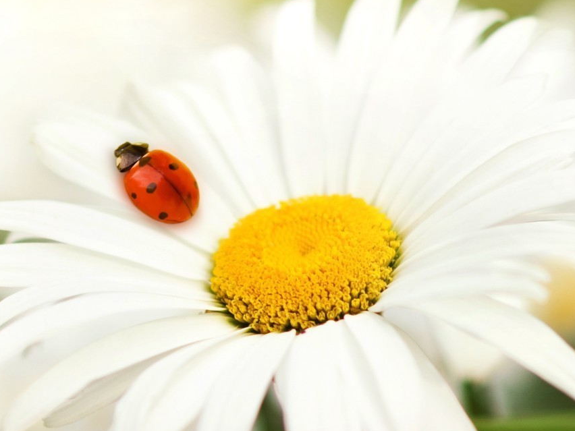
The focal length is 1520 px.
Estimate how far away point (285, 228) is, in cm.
11.1
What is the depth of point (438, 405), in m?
0.093
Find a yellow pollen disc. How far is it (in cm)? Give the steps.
Location: (305, 262)
Opposite edges: (211, 288), (399, 239)
Size in pixels = √((399 − 211)² + (288 − 239)²) = 194 px
Physical size ≈ 1.4 cm
Distance from the camera = focal length × physical size / size in pixels = 1520 × 1.4 / 194 = 11.0 cm
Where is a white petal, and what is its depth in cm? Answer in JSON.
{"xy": [29, 267], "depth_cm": 10.3}
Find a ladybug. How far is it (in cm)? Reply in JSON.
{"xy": [157, 183], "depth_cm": 11.0}
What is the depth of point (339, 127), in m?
0.116
